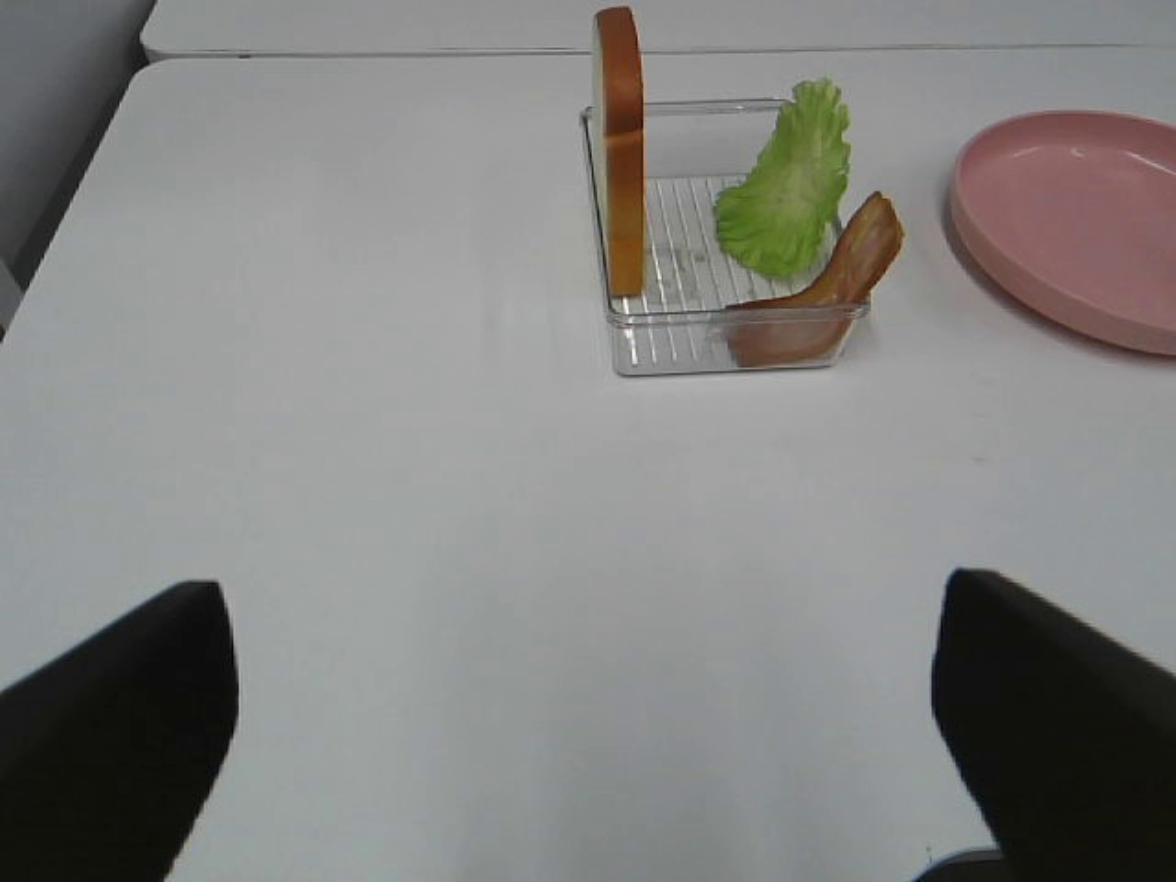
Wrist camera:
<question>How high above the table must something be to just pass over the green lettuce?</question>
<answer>8.2 cm.</answer>
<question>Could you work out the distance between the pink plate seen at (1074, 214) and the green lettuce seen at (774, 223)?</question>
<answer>19.6 cm.</answer>
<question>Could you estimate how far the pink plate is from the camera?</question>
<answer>57.4 cm.</answer>
